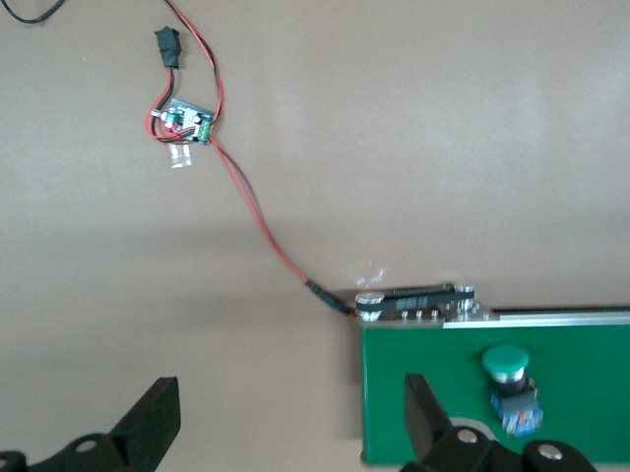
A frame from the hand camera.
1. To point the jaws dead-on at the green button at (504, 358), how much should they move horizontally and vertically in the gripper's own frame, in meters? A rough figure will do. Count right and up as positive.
+0.19, -0.07
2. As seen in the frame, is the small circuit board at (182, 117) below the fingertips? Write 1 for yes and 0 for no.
0
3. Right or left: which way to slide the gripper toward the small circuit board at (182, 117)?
left
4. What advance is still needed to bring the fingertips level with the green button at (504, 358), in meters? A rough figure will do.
0.19
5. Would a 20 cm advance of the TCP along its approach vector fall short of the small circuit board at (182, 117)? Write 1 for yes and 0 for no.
1
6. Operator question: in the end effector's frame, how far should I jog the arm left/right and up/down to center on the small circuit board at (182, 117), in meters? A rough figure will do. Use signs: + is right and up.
-0.13, +0.17
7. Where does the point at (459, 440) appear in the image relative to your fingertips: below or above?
below
